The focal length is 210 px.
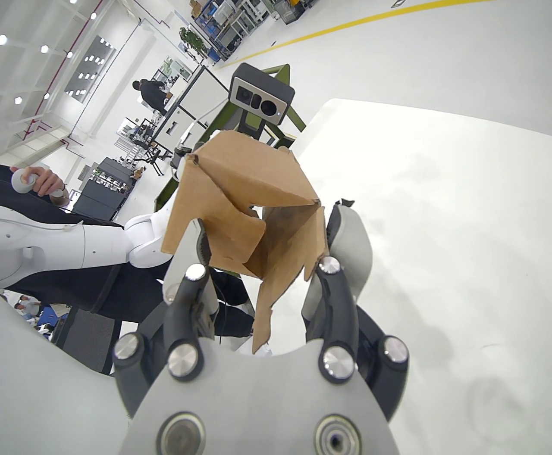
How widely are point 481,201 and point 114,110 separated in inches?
270.73

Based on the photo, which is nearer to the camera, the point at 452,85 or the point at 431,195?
the point at 431,195

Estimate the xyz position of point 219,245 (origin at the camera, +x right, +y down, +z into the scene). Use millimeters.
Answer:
(-34, 20, 145)

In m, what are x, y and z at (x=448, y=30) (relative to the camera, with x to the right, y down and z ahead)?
(1.240, -1.276, 1.231)

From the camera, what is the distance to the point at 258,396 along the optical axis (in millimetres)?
51

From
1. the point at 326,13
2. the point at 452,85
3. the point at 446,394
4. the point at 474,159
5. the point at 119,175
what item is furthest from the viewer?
the point at 119,175

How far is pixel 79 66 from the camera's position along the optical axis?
4.534 m

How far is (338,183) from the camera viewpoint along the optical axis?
503 millimetres

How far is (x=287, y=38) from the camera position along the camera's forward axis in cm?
338.7

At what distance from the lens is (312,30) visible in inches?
111.57

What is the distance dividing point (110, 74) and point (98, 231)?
6.668 meters

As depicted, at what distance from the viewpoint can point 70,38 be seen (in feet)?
14.040

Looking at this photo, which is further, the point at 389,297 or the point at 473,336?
the point at 389,297

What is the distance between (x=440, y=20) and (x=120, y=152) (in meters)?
6.426

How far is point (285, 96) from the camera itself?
22.6 centimetres

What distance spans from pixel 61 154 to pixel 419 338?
269.55 inches

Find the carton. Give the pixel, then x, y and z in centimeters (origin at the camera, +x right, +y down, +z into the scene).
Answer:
(241, 202), at (-1.7, -0.9, 13.1)

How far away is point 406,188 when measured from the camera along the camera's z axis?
1.245 feet
